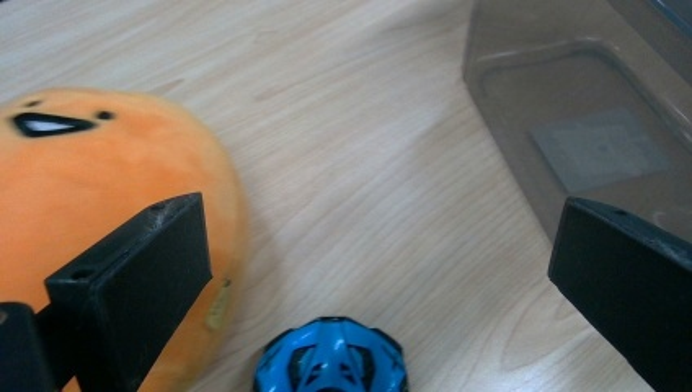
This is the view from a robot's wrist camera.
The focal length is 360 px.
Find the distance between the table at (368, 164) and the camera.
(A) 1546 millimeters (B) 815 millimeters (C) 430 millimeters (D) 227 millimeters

(D) 227 millimeters

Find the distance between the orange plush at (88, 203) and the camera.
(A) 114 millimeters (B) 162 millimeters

(A) 114 millimeters

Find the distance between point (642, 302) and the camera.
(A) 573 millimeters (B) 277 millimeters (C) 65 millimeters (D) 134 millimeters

(C) 65 millimeters

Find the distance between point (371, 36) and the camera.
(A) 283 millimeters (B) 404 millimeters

(A) 283 millimeters

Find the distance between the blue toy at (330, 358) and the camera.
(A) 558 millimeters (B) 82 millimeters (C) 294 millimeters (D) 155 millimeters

(D) 155 millimeters

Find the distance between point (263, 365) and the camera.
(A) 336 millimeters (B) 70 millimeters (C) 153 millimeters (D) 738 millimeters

(C) 153 millimeters

